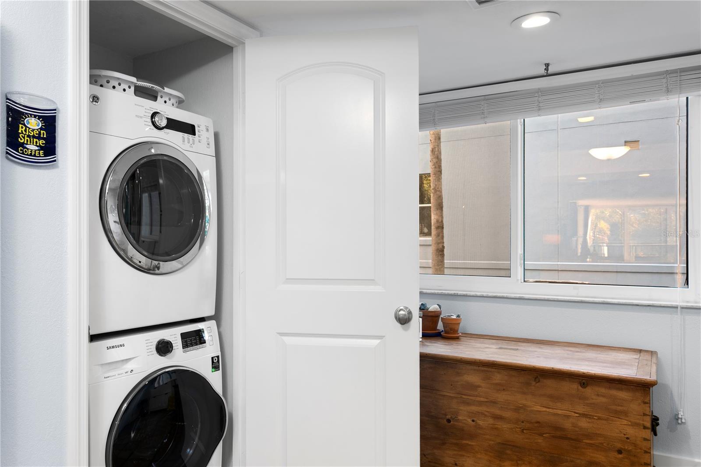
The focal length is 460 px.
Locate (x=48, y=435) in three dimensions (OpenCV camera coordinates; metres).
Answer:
(-0.91, 0.61, 1.40)

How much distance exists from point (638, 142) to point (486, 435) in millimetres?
1749

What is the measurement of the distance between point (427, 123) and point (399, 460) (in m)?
2.00

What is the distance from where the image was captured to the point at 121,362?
1660 millimetres

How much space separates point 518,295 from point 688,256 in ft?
2.82

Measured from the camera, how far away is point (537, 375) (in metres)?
2.08

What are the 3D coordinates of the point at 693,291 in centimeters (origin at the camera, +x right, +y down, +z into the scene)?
(174, 29, 235)

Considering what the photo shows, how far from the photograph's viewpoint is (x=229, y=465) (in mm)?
2102

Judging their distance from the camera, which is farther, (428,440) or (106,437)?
(428,440)

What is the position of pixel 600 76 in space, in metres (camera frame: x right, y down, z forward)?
(1.32, -0.83, 2.45)

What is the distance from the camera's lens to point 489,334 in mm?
2799

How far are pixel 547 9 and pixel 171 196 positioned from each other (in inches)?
66.8

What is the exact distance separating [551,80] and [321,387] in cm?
204

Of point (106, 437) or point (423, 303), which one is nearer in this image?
point (106, 437)

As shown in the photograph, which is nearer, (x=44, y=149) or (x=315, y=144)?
(x=44, y=149)

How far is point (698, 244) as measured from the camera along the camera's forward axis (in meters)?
2.35

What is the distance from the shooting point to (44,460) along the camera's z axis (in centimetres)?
139

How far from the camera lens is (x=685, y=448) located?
2.30 metres

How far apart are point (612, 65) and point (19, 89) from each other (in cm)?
263

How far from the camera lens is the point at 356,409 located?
1900 millimetres

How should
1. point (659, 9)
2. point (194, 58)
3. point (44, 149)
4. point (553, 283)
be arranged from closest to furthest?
point (44, 149) < point (659, 9) < point (194, 58) < point (553, 283)

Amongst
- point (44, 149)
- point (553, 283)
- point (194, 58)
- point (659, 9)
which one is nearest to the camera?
point (44, 149)

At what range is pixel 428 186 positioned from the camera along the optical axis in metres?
3.14
